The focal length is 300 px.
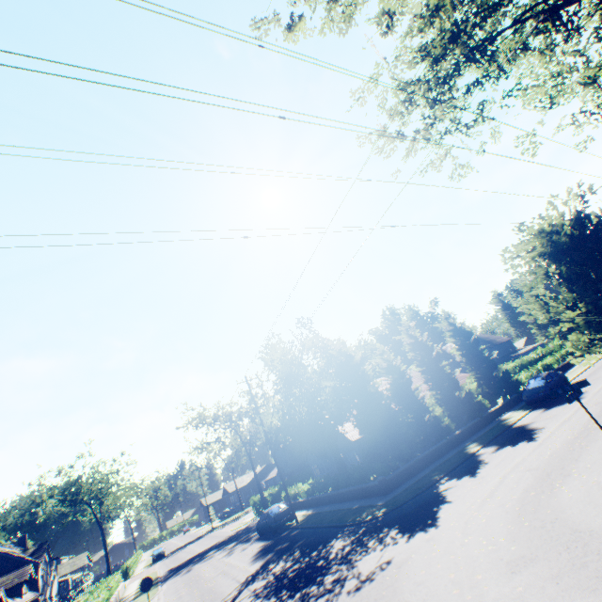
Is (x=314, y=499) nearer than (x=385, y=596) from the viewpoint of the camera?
No

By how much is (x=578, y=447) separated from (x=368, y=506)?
10.9 metres

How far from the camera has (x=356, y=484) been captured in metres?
21.3

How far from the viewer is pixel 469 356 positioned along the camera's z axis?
30578 millimetres

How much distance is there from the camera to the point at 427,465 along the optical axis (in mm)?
20031

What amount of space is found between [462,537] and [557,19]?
20761 millimetres

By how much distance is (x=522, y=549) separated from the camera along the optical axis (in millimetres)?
7043

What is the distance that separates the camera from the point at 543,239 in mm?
7082

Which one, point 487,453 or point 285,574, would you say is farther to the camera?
point 487,453

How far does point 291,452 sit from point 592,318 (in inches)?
955

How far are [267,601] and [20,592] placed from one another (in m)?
45.6

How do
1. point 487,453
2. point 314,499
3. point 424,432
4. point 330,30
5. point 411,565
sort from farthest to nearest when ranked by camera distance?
point 314,499, point 424,432, point 487,453, point 330,30, point 411,565

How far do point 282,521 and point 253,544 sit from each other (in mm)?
3104

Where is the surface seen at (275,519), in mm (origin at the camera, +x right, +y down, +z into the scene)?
(-1993, 16847, 23188)

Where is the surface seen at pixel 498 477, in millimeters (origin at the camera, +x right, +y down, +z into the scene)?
(8025, 7182, 12258)

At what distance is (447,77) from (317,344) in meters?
21.6

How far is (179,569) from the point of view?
29.3 m

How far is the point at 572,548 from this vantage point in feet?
20.6

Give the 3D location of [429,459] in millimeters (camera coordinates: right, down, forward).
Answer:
(8671, 10704, 20328)

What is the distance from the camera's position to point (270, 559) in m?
16.9

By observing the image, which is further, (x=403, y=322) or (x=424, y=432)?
(x=403, y=322)

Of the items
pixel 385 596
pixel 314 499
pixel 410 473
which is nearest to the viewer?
pixel 385 596

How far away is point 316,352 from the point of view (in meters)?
29.1
